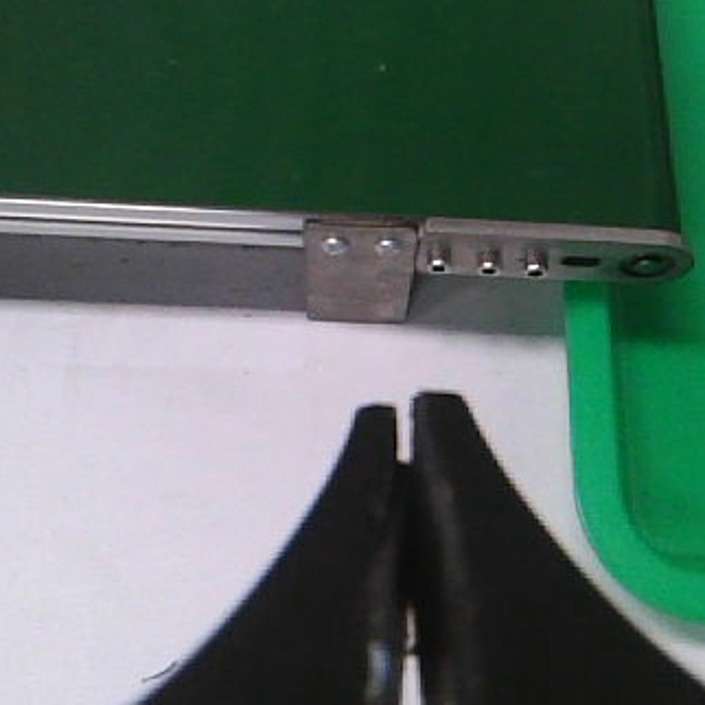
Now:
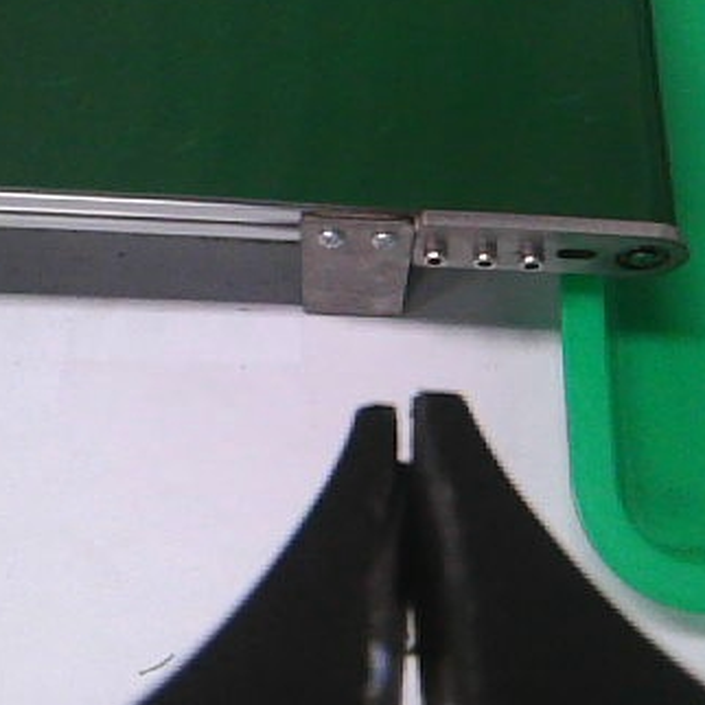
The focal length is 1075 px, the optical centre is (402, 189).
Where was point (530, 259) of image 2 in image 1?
[534, 266]
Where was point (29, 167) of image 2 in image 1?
[32, 173]
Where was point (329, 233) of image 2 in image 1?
[333, 240]
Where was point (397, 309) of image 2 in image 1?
[400, 316]
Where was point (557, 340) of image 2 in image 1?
[560, 347]
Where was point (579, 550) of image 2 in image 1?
[580, 552]
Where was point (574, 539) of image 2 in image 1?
[575, 542]
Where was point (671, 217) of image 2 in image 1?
[675, 225]
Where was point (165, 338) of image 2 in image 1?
[168, 344]
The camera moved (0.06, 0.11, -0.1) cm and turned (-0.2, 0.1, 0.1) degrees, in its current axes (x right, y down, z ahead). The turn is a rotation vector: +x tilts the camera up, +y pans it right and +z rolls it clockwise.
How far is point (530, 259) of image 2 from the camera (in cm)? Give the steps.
In image 1: (534, 266)
Lens distortion: small
Corrected for the turn = (534, 266) rotated by (0.2, -0.1, -0.1) degrees = (532, 262)
Shift in y = 262 - 259 = 3 px, too small to triangulate
Depth ~ 31.5 cm
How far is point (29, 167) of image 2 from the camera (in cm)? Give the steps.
In image 1: (32, 173)
Lens distortion: small
Corrected for the turn = (32, 173) rotated by (0.2, -0.1, -0.1) degrees = (30, 170)
Shift in y = 170 - 167 = 3 px, too small to triangulate
Depth ~ 30.1 cm
